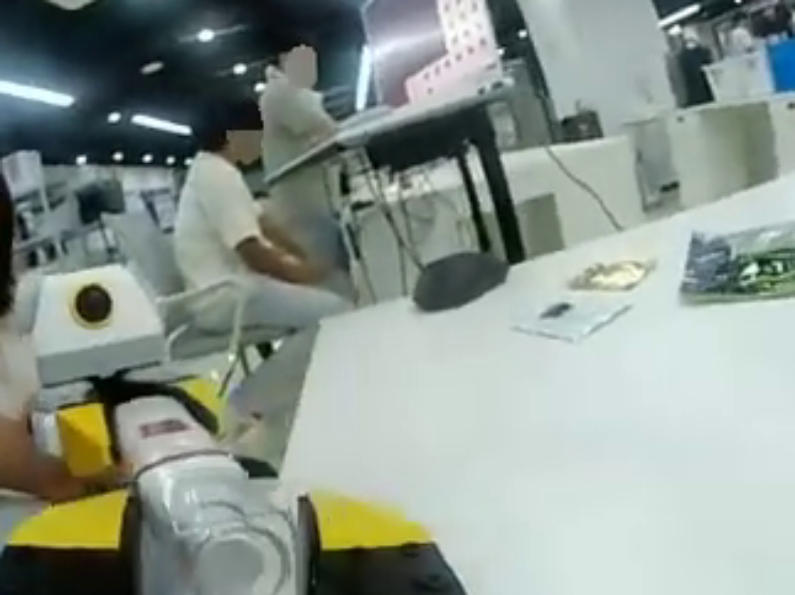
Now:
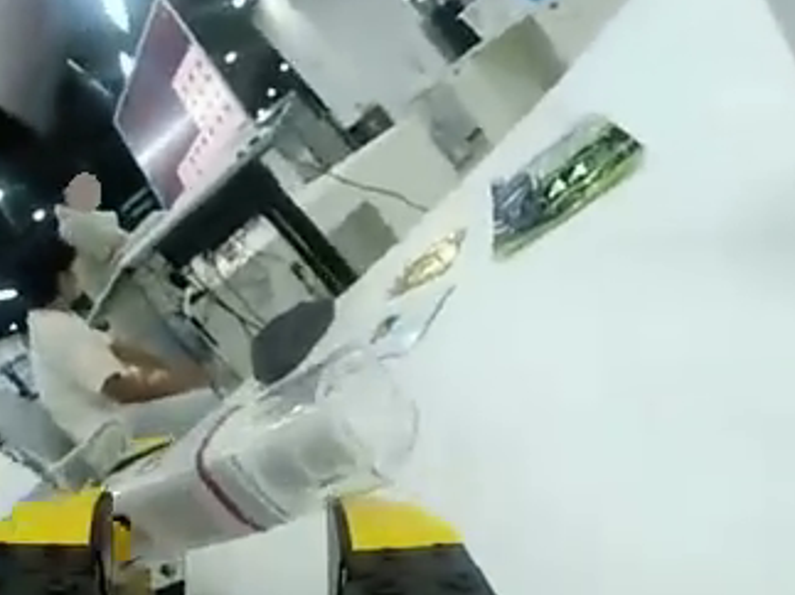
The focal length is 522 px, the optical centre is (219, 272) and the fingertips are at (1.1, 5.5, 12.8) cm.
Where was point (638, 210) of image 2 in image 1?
out of view
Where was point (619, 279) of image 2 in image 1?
[775, 374]
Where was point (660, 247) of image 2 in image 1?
out of view
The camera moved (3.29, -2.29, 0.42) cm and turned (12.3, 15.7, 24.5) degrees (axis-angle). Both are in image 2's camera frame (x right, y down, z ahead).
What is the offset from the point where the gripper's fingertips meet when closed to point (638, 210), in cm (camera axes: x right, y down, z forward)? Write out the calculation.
In image 1: out of view, so can't triangulate
Estimated depth ≈ 20.4 cm
Right of the camera ≈ 21.7 cm
Down from the camera ≈ -3.2 cm
From the fingertips = (right, down, depth) - fingertips = (21.7, -3.2, 20.4) - (1.1, 5.5, 12.8) = (20.6, -8.7, 7.6) cm
Between the fingers? no
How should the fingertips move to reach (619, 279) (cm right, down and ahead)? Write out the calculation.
In image 1: (775, 374)
Lens distortion: too large to triangulate
Estimated depth ≈ 18.0 cm
Right of the camera ≈ 17.6 cm
Down from the camera ≈ 0.3 cm
From the fingertips = (right, down, depth) - fingertips = (17.6, 0.3, 18.0) - (1.1, 5.5, 12.8) = (16.5, -5.2, 5.2) cm
Between the fingers? no
